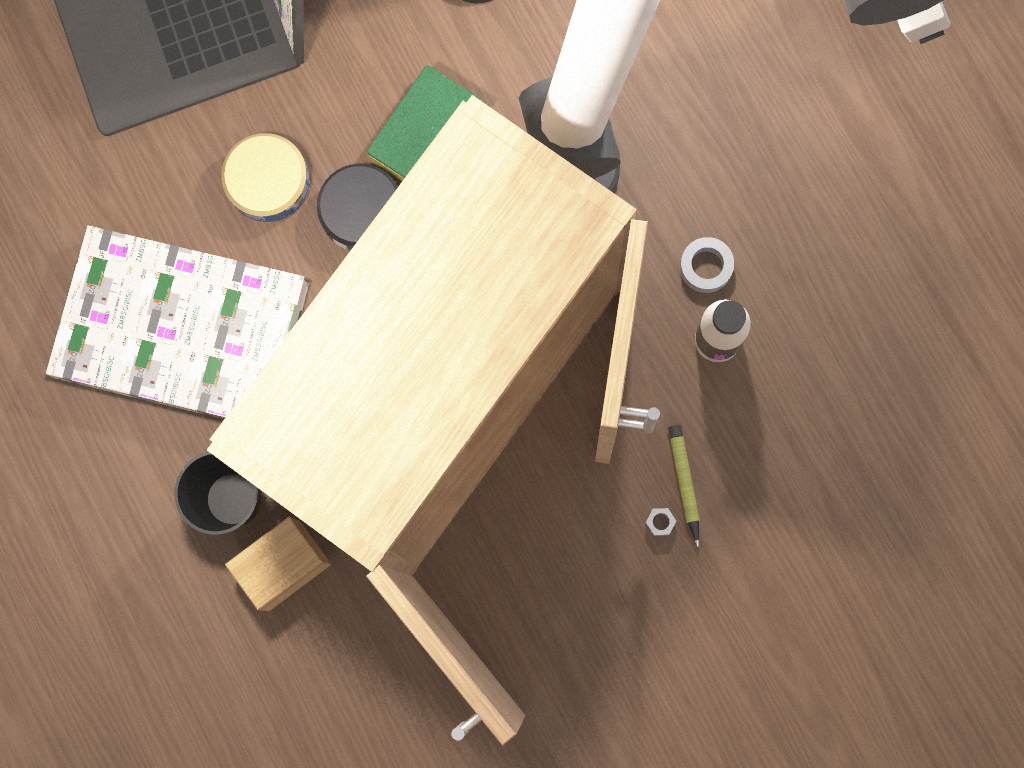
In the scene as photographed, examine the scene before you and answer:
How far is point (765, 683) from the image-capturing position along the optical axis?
1.668 meters

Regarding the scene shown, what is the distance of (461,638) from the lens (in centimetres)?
165.3

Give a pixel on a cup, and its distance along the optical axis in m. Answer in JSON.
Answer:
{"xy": [215, 496], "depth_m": 1.707}

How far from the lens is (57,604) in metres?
1.701

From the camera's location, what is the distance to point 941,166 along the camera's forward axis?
1.734 meters

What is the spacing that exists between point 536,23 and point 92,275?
1.690ft

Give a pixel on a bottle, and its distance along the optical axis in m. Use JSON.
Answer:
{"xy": [722, 330], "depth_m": 1.589}

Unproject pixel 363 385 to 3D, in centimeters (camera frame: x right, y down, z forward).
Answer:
(-12.1, 0.1, 140.9)

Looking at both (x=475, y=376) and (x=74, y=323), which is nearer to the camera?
(x=475, y=376)

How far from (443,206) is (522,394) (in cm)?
32.0

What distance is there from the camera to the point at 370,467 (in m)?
1.399

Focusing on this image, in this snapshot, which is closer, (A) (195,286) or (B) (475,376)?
(B) (475,376)

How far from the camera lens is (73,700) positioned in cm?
168.7

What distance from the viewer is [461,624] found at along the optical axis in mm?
1685

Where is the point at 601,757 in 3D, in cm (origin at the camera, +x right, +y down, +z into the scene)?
(8.6, 35.9, 166.3)

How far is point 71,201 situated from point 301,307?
0.262 metres

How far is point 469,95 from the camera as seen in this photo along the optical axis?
1725 millimetres

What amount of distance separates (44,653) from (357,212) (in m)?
0.531

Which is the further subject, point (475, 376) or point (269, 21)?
point (269, 21)
